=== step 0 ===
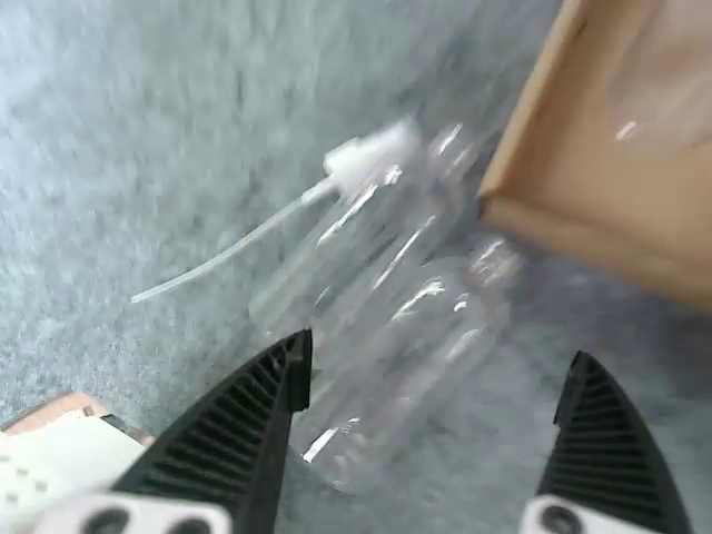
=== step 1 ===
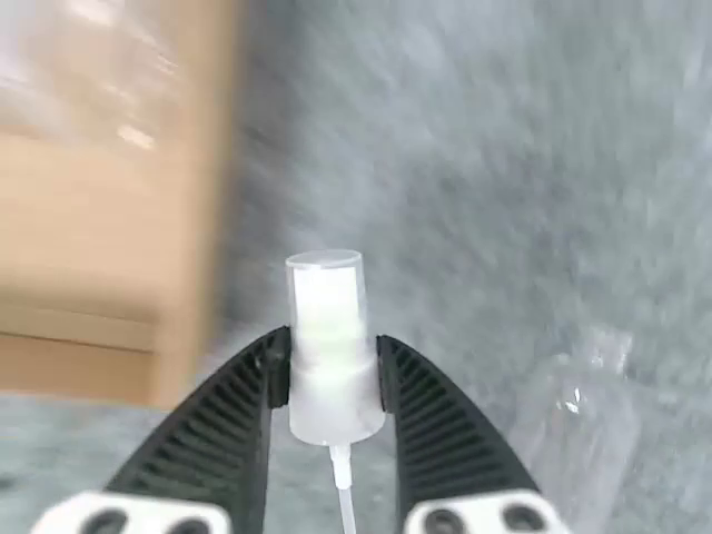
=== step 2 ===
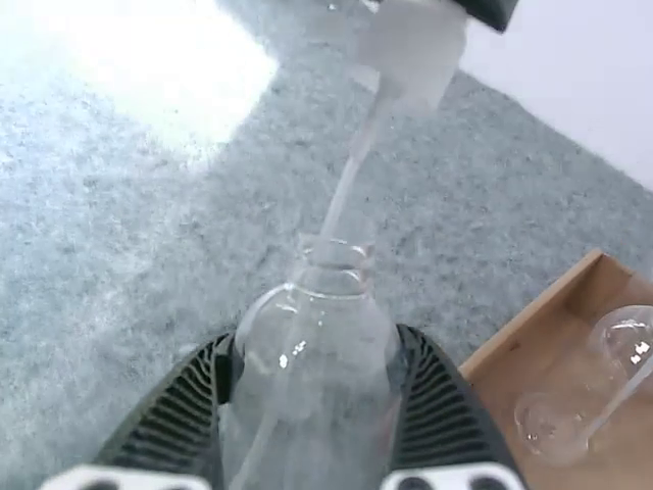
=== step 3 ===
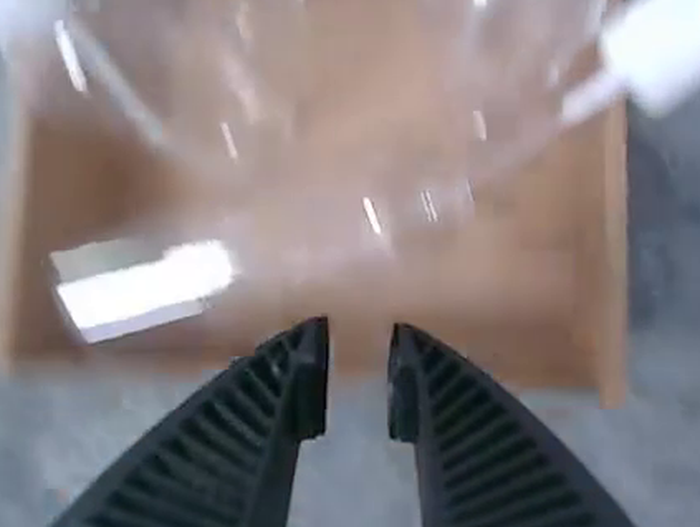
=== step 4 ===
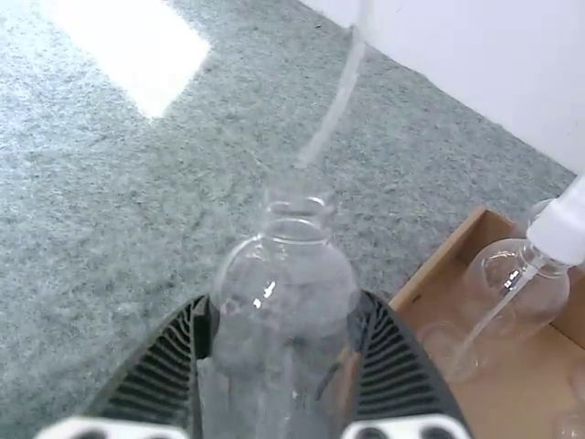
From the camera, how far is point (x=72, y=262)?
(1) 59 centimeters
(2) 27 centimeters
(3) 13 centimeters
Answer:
(2) 27 centimeters
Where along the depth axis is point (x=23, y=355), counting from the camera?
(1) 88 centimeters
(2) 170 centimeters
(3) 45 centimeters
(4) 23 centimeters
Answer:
(4) 23 centimeters
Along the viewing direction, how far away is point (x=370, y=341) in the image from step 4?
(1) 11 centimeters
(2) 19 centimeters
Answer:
(1) 11 centimeters
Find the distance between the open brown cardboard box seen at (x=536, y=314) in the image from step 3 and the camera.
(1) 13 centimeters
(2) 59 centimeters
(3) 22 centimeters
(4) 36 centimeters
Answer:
(3) 22 centimeters
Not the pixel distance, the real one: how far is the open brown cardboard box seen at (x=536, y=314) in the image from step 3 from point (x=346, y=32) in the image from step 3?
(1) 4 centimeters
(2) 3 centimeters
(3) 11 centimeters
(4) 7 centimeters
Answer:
(3) 11 centimeters
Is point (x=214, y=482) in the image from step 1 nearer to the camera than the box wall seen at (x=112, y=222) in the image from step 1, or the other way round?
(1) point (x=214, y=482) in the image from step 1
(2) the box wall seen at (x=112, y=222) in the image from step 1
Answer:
(1) point (x=214, y=482) in the image from step 1
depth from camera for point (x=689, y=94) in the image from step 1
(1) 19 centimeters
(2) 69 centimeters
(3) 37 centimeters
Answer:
(1) 19 centimeters
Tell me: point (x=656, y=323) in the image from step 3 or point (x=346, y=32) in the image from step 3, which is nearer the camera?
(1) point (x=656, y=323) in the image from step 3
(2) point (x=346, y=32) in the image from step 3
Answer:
(1) point (x=656, y=323) in the image from step 3
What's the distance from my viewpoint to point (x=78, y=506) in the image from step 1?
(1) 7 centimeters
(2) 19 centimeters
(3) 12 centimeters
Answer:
(1) 7 centimeters
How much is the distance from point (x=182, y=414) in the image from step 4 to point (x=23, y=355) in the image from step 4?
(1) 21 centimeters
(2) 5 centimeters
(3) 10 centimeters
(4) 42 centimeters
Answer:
(1) 21 centimeters
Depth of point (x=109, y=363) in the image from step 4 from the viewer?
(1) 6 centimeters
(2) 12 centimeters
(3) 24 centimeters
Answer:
(3) 24 centimeters
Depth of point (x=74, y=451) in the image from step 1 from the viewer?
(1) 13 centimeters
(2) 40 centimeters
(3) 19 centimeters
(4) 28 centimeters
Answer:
(3) 19 centimeters
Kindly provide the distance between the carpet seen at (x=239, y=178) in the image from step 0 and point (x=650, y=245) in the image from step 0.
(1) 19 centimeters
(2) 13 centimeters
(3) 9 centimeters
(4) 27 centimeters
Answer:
(1) 19 centimeters
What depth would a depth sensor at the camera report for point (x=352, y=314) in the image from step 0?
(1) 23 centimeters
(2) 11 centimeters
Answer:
(1) 23 centimeters
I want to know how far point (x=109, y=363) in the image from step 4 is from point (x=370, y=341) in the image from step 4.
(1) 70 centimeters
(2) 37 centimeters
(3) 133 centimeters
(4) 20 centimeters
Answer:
(4) 20 centimeters
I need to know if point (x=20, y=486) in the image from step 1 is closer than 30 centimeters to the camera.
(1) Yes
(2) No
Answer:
(1) Yes
